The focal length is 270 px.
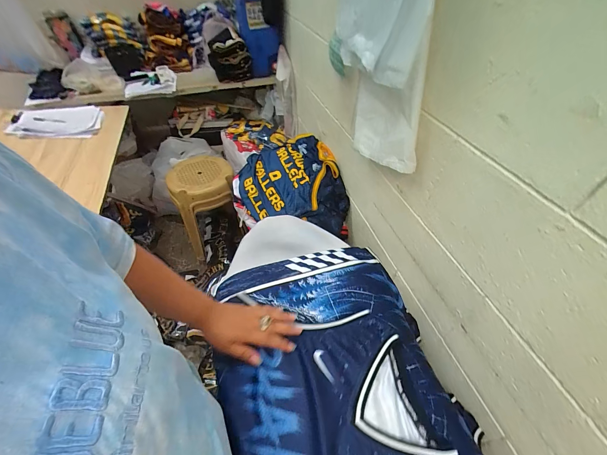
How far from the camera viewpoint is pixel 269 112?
5.484 feet

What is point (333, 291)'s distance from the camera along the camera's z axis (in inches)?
21.38

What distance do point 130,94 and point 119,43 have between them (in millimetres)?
336

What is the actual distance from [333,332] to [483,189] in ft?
1.181

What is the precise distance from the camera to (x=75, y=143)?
1.209 m

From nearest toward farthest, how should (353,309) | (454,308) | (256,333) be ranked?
(256,333) → (353,309) → (454,308)

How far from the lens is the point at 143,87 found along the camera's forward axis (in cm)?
138.4

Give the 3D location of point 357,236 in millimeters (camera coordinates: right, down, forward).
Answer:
(203, 36, 1019)

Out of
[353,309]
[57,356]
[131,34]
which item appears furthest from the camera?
[131,34]

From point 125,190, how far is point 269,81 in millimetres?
1053

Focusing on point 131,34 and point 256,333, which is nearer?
point 256,333

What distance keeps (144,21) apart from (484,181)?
1.857 metres

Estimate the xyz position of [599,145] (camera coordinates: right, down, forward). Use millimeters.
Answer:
(337, -93, 310)

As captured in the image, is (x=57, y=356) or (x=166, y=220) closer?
(x=57, y=356)

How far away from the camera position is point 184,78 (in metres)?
1.443

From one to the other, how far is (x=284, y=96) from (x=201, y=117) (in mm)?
564

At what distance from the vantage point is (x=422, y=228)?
2.100 ft

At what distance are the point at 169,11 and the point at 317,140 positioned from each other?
116.2 centimetres

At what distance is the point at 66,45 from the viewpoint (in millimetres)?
1406

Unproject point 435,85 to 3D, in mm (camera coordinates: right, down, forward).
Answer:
(275, -296, 565)

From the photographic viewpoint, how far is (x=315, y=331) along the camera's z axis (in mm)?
479

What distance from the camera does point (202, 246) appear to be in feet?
4.828

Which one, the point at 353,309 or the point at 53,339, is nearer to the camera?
the point at 53,339
